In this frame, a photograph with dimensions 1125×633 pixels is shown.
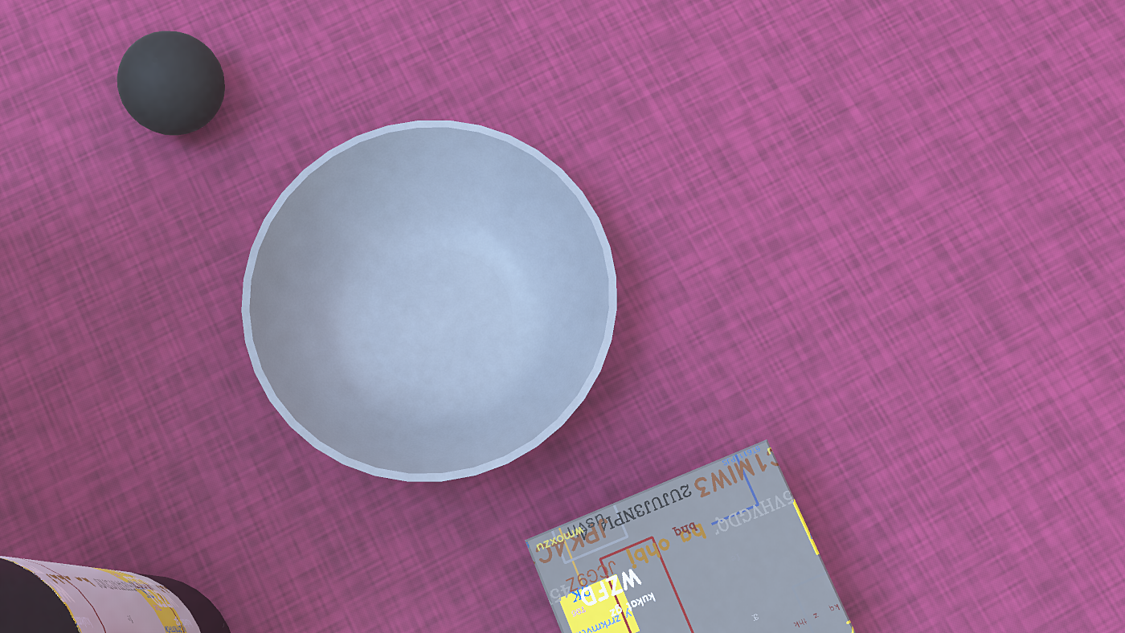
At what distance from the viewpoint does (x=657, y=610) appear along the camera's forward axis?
1.361 feet

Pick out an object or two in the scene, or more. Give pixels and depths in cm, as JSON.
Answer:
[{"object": "ball", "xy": [170, 83], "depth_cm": 48.2}]

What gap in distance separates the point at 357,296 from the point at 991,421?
0.263 m

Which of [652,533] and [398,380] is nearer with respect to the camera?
[652,533]

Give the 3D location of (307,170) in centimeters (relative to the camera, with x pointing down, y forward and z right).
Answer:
(-5.7, 47.0, -9.9)

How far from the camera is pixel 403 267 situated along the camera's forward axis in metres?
0.501

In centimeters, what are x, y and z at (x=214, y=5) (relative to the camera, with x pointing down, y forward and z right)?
(-13.8, 53.5, -15.4)

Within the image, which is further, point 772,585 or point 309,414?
point 309,414

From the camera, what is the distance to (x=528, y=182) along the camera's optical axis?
19.00 inches

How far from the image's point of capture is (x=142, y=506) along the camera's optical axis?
48.0 centimetres

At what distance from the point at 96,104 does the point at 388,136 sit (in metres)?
0.144

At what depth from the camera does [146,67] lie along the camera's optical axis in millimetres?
482

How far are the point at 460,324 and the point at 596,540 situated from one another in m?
0.118

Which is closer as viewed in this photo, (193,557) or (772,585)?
(772,585)

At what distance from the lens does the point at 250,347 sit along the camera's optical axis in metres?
0.453

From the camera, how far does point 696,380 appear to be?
0.493 metres

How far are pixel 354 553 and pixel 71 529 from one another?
0.113 metres

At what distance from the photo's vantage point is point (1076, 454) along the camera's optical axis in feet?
1.590
